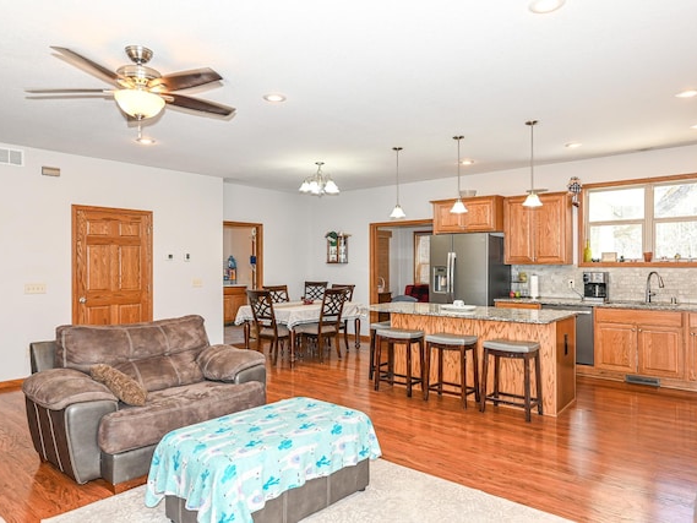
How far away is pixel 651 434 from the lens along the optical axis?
3822mm

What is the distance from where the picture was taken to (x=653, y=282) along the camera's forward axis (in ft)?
18.9

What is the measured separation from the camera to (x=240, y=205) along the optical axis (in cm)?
830

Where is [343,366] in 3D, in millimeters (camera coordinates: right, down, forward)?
(-63, 1381, 6381)

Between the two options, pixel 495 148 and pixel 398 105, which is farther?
pixel 495 148

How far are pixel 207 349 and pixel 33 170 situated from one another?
3.36 metres

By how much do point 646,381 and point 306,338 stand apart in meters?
4.50

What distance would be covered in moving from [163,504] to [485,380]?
2.82 metres

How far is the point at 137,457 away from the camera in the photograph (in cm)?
301

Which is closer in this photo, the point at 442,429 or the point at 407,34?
the point at 407,34

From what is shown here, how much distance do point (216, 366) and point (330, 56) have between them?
95.7 inches

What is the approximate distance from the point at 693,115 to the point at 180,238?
6176 mm

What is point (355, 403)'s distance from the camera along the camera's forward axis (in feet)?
15.4

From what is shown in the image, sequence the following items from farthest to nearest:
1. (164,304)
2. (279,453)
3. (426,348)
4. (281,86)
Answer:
1. (164,304)
2. (426,348)
3. (281,86)
4. (279,453)

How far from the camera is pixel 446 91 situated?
12.1 ft

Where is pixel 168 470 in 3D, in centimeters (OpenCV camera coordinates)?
(-91, 107, 249)

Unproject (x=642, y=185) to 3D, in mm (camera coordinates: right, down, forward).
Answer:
(3603, -930, 5906)

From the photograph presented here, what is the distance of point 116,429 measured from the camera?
2.89 meters

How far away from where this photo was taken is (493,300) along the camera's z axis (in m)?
6.45

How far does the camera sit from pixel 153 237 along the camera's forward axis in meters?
6.66

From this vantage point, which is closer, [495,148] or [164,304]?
[495,148]

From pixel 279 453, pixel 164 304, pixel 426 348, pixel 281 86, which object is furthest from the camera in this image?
pixel 164 304

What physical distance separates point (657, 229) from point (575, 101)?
111 inches
